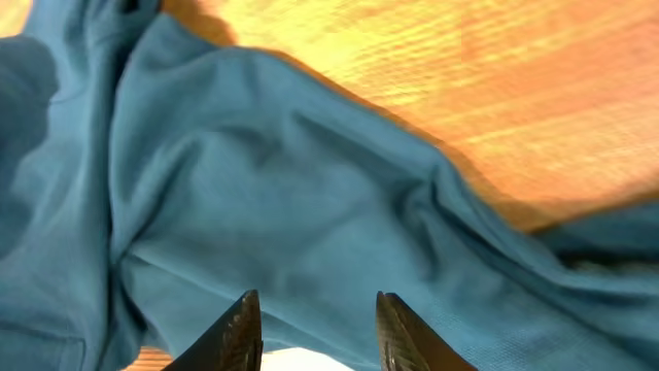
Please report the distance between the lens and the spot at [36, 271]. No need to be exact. It's about 229 mm away.
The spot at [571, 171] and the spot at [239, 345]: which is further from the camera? The spot at [571, 171] is the farther one.
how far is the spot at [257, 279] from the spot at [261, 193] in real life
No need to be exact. Approximately 46 mm.
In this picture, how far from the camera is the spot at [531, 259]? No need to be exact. Its depth is about 132 mm.
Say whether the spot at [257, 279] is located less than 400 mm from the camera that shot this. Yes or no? yes
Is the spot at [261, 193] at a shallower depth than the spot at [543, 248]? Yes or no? no
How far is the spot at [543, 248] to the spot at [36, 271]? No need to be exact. Roughly 305 mm in a straight line.
